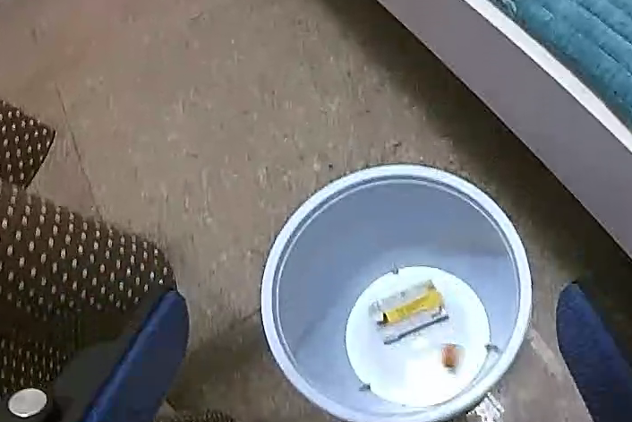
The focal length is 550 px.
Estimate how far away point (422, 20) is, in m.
0.554
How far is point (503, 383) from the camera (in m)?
0.647
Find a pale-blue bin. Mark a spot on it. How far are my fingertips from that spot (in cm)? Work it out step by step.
Where the fingertips would meet: at (378, 294), depth: about 12.9 cm
Pale-blue bin: at (296, 307), depth: about 55.2 cm
Forward = object depth - fingertip depth = 55.2 - 12.9 = 42.3 cm
Right of the fingertips: about -8.1 cm
Down from the fingertips: about 13.5 cm
Straight-line distance = sqrt(forward^2 + right^2 + down^2) = sqrt(42.3^2 + (-8.1)^2 + 13.5^2) = 45.1 cm
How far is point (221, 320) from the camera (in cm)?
74.4
